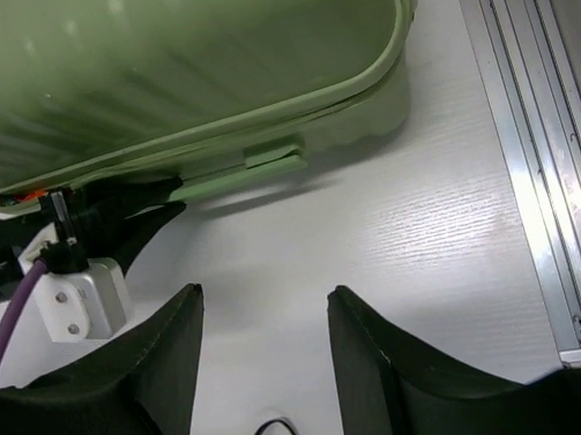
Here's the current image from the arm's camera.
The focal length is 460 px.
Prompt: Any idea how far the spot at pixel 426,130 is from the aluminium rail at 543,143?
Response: 89mm

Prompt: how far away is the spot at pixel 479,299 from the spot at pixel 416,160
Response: 125mm

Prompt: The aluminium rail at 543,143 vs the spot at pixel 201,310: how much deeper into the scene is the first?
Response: 216mm

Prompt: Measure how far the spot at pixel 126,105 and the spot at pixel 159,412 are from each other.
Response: 205mm

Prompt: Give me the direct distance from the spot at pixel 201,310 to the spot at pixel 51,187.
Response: 257mm

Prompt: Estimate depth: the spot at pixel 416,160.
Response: 392mm

